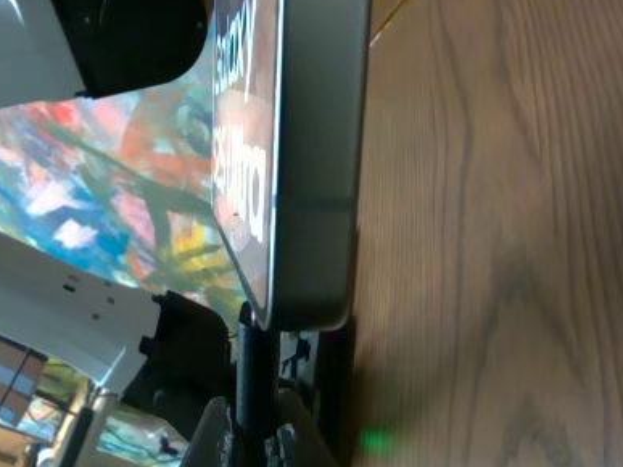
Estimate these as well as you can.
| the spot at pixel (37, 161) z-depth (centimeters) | 109.0 |
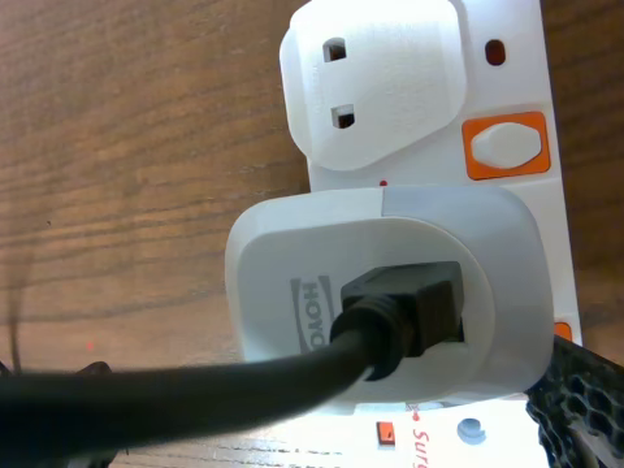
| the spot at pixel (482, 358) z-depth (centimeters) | 7.9 |
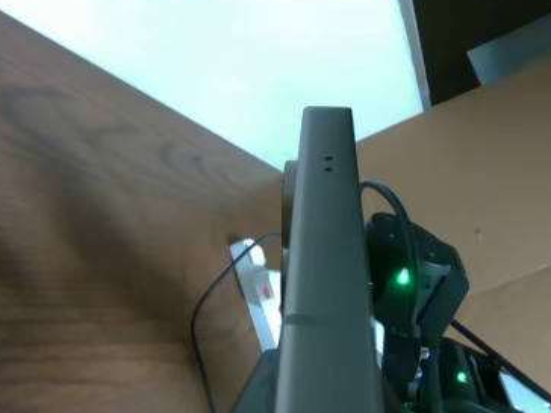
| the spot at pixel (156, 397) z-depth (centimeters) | 46.4 |
